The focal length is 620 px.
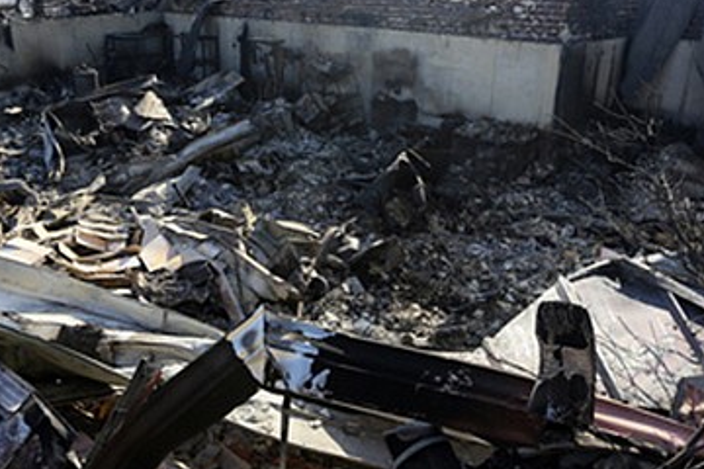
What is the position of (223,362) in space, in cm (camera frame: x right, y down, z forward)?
(-53, 52, 249)

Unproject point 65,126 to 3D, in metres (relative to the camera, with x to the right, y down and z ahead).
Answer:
(-4.46, -1.69, 9.20)

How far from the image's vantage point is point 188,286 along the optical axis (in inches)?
203

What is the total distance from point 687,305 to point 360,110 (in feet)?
21.4

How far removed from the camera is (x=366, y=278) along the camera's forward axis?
594cm

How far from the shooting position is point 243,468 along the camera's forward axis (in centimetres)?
336

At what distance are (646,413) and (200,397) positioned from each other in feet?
7.11

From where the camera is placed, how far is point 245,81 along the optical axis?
11.2m

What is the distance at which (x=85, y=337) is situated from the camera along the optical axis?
3.86 m

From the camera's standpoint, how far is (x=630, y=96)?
8674 mm

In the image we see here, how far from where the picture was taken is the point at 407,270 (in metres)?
6.04

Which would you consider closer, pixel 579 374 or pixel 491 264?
pixel 579 374

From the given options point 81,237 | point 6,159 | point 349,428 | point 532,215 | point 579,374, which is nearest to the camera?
point 579,374

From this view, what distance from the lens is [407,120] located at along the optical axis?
9395 millimetres

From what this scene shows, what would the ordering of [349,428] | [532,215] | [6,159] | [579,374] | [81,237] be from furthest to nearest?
[6,159]
[532,215]
[81,237]
[349,428]
[579,374]

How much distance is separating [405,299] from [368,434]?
2.32 meters

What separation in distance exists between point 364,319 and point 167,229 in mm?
2091

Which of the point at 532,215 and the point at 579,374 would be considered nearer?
the point at 579,374

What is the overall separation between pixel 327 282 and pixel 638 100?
5.47 m

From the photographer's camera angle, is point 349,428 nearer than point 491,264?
Yes

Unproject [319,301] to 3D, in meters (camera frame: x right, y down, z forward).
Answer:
(-0.30, 0.60, 5.53)

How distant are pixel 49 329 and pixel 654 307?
13.1 feet

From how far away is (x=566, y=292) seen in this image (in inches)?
172
